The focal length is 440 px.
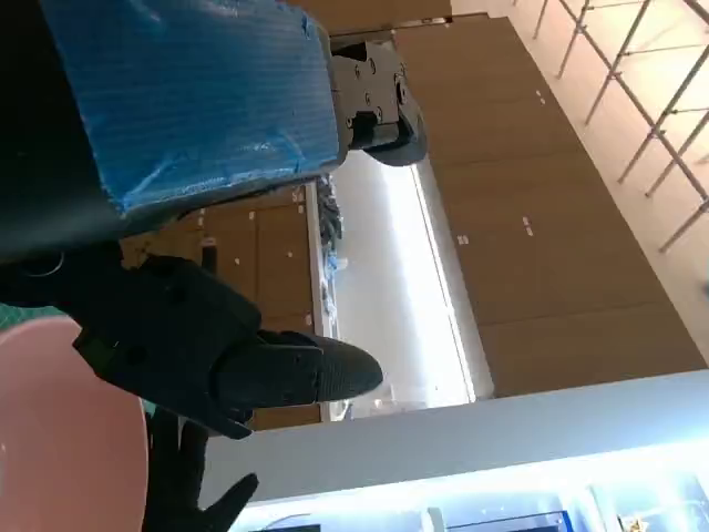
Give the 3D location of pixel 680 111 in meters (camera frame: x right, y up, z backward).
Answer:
(1.901, 0.913, -2.495)

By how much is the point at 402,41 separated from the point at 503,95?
787 mm

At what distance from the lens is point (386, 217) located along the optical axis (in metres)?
2.462

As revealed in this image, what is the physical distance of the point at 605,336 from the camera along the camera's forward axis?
1741mm

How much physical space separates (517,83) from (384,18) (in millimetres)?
1070

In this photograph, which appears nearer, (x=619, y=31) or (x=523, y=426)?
(x=523, y=426)

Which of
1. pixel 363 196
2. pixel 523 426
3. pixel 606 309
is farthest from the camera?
pixel 363 196

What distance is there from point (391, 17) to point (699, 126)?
1.995m

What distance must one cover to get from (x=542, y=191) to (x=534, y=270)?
1.535 feet

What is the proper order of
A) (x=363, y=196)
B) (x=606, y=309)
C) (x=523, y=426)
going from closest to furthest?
(x=523, y=426)
(x=606, y=309)
(x=363, y=196)

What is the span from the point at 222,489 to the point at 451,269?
1403mm

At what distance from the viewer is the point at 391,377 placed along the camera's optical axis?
1960 millimetres

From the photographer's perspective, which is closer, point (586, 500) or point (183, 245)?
point (586, 500)

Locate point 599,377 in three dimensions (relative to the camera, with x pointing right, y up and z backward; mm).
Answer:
(951, -419, -1660)

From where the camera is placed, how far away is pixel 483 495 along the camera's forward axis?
1074 mm

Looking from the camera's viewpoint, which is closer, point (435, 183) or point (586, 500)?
point (586, 500)

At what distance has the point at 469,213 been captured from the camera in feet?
6.886

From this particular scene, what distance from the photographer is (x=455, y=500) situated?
1.075 meters

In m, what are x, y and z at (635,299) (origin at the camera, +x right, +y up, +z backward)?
(1.189, -0.131, -1.814)

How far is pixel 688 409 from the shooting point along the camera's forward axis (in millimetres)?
977

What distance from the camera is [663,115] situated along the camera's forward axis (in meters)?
2.514

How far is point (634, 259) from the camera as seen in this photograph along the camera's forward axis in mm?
1910

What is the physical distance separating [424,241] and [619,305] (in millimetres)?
941
